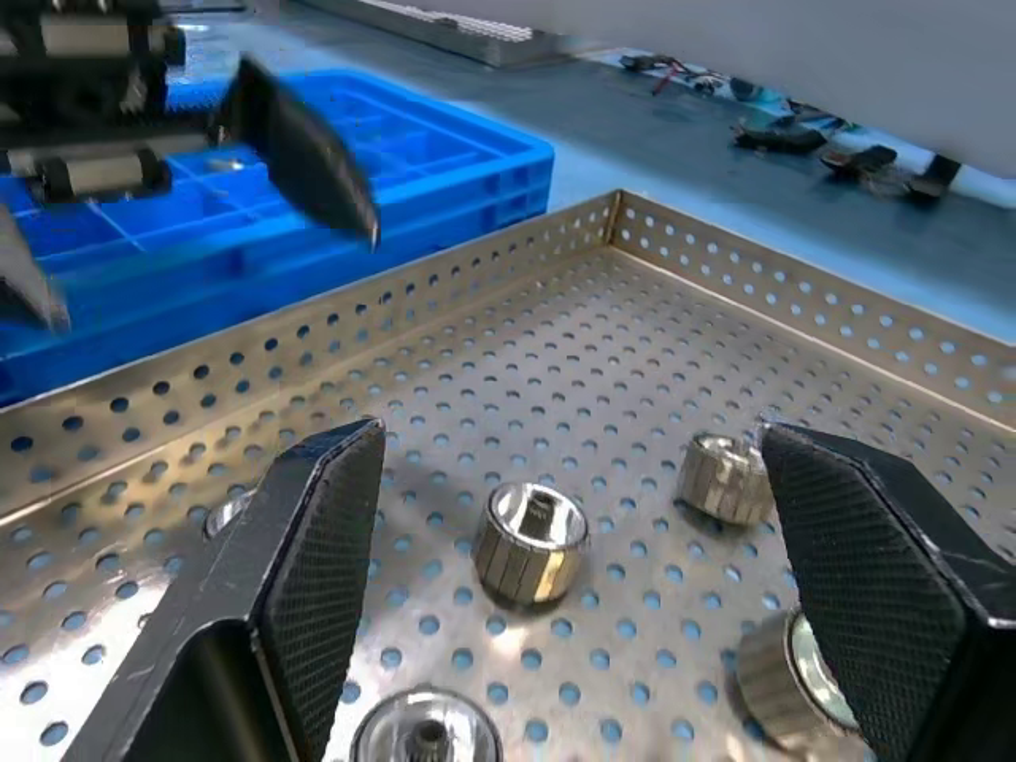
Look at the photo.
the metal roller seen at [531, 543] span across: 3.4 cm
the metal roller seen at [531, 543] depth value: 19.2 cm
